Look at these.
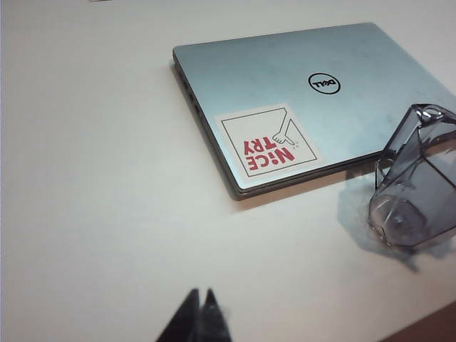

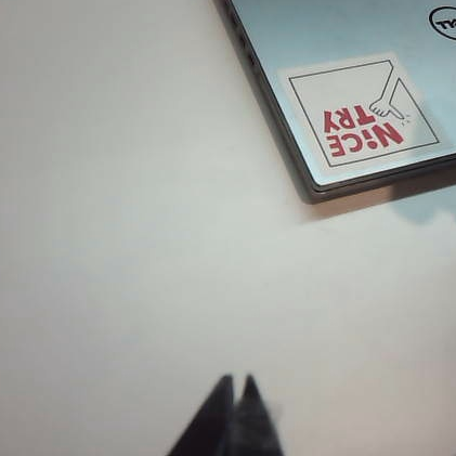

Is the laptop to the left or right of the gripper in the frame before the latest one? Right.
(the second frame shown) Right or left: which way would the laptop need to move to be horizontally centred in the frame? Left.
